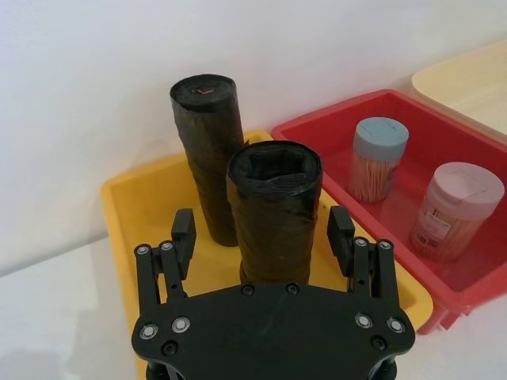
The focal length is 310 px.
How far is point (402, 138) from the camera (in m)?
0.302
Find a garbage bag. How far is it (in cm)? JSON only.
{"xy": [273, 214], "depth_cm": 15.1}
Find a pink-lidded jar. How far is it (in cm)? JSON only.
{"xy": [459, 210], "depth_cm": 24.4}
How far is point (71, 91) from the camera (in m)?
0.235
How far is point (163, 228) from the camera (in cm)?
34.4
